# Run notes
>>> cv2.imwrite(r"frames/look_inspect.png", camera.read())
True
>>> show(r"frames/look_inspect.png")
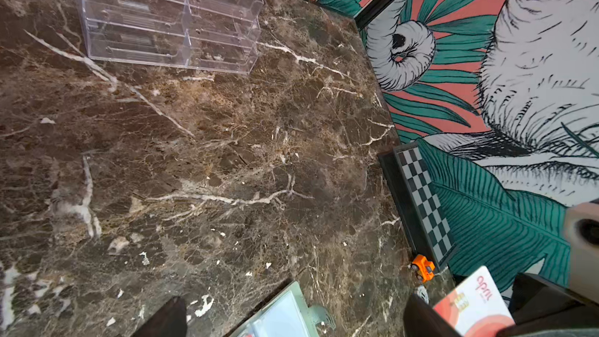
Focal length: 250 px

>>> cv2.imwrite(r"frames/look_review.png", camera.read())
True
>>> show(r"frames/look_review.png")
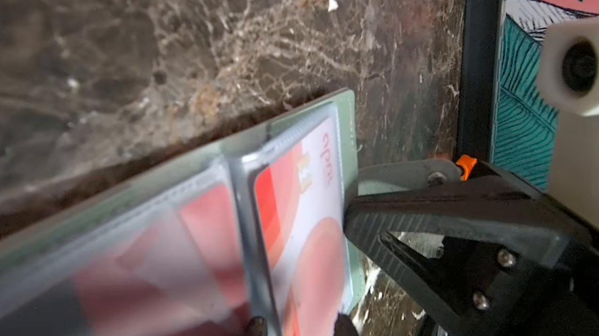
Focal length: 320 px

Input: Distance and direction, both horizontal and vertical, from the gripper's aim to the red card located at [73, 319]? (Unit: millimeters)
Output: left: 38, up: 39
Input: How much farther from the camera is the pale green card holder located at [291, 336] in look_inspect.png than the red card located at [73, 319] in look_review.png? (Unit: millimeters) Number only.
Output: 242
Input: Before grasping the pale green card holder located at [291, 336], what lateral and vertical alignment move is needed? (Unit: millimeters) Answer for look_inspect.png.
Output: right: 1, down: 214
